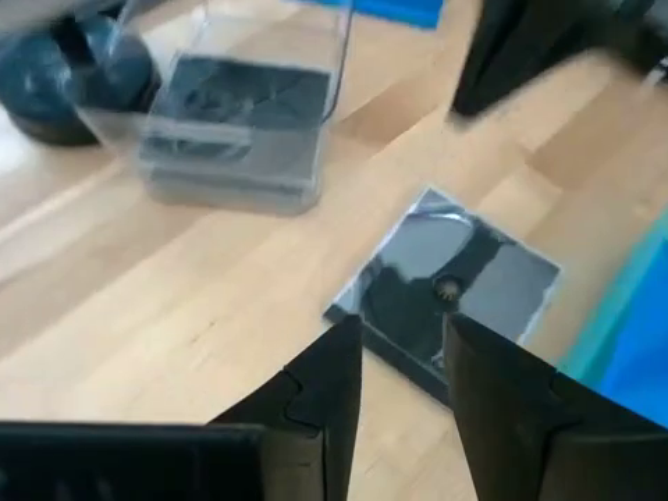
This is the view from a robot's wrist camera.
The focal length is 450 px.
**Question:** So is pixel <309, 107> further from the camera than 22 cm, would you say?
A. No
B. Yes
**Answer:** B

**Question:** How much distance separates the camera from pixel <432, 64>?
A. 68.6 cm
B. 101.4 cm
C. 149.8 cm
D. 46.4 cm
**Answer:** D

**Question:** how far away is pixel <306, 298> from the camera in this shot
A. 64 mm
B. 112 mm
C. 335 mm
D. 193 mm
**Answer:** C

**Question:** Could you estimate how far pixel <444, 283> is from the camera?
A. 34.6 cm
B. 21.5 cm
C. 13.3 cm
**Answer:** A

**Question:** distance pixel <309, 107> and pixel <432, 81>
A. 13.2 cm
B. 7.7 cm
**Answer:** A

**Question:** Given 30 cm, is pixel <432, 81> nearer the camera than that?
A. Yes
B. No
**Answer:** B

